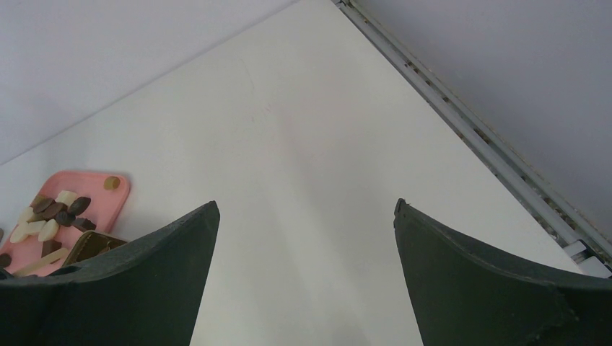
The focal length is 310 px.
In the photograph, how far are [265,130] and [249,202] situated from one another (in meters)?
0.128

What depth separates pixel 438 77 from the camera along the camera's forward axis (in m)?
0.504

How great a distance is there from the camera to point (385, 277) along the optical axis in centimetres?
35.5

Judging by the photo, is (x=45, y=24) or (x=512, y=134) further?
(x=45, y=24)

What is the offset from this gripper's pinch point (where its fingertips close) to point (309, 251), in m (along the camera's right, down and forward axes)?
(0.002, 0.083, 0.245)

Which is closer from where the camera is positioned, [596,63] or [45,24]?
[596,63]

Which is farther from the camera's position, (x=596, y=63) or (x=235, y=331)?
(x=235, y=331)

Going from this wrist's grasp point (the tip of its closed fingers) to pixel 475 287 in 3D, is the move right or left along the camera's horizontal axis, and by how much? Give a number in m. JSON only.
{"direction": "right", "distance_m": 0.044}

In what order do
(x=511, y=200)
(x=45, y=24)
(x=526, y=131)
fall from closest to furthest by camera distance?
(x=511, y=200)
(x=526, y=131)
(x=45, y=24)

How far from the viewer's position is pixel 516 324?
2.48 inches

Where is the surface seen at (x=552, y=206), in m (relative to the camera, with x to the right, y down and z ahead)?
(0.299, 0.041, 0.378)

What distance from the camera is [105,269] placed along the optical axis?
71 mm

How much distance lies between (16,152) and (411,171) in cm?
84.0

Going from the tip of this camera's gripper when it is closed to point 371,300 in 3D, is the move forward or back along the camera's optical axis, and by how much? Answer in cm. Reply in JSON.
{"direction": "forward", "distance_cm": 19.8}

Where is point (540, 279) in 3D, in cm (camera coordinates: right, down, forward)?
(4.6, 2.1, 6.1)

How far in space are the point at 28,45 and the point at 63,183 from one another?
0.253 metres

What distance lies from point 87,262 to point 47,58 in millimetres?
697

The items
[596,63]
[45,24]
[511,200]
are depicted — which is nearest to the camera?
[596,63]

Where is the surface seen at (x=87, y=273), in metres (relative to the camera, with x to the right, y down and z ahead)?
(-0.049, 0.022, 0.068)

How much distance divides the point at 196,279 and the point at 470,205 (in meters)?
0.342

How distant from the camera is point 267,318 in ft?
1.214

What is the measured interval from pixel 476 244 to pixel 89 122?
0.801 m

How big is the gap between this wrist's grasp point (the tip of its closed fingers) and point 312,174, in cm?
30.0

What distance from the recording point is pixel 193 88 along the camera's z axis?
62.2cm

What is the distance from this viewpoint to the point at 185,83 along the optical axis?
2.098 ft

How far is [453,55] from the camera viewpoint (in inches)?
17.52

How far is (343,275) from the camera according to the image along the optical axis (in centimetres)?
36.8
